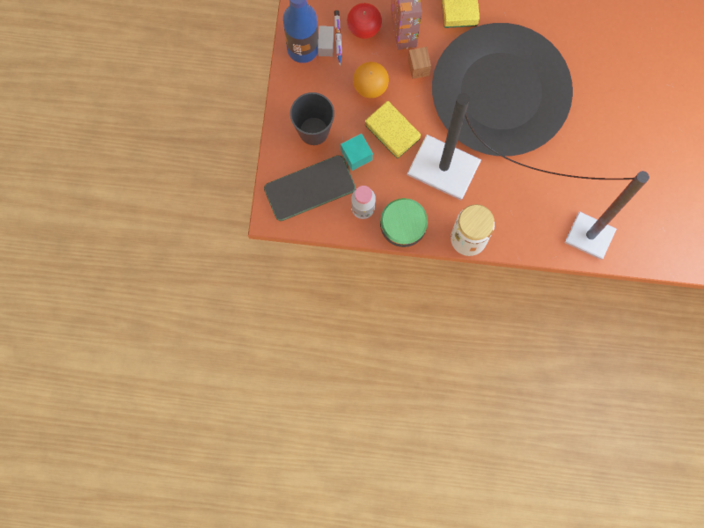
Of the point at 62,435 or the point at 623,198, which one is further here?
the point at 62,435

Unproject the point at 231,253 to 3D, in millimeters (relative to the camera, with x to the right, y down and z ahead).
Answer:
(-286, -26, 2771)

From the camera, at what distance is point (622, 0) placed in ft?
7.309

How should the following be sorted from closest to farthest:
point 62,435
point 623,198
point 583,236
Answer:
point 623,198 < point 583,236 < point 62,435

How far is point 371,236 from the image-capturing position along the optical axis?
2.133 meters

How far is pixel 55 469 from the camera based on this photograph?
2.668 m

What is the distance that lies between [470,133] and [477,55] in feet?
0.513

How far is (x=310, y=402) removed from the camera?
2701 mm

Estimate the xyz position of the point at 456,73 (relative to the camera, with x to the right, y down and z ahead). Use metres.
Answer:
(0.195, -0.356, 2.188)

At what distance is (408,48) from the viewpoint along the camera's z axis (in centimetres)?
220.7

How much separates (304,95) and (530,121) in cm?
42.6

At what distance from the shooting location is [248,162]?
2.817m

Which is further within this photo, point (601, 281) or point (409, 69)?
point (601, 281)

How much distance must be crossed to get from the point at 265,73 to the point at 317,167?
0.782m

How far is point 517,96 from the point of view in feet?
7.166

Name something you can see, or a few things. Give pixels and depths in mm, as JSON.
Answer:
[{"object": "sponge", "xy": [392, 129], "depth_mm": 2146}, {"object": "phone", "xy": [309, 187], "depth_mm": 2143}]

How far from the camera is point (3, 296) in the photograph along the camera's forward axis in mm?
2749

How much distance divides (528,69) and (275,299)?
2.875 feet
